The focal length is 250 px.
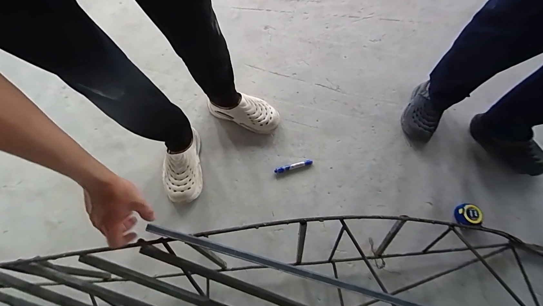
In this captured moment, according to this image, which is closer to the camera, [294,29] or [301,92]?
[301,92]

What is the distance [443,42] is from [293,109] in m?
0.644

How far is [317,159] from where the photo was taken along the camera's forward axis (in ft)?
2.931

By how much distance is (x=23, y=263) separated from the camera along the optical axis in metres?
0.478

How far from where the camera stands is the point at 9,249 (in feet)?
2.534

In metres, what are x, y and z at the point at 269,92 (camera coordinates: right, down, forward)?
(-0.008, -0.243, 1.004)

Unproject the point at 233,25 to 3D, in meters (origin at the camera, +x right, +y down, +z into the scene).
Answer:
(-0.175, -0.587, 1.155)

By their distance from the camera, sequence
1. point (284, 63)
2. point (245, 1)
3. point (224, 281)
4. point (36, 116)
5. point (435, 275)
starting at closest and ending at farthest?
point (36, 116) → point (224, 281) → point (435, 275) → point (284, 63) → point (245, 1)

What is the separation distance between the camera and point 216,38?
61.6cm

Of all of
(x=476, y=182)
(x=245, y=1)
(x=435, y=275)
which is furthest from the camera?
(x=245, y=1)

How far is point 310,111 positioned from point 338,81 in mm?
183

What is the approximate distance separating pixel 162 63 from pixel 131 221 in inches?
31.07

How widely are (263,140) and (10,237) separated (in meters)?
0.860

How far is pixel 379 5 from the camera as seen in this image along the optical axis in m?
1.173

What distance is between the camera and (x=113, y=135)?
36.24 inches

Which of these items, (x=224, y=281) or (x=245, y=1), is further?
(x=245, y=1)

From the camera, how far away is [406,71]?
996mm

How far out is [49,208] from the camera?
81.0 centimetres

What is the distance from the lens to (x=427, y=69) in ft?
2.974

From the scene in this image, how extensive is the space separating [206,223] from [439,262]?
2.358 feet

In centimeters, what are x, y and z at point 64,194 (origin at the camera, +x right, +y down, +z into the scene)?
(-66.6, 13.3, 80.8)

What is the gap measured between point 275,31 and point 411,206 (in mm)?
888
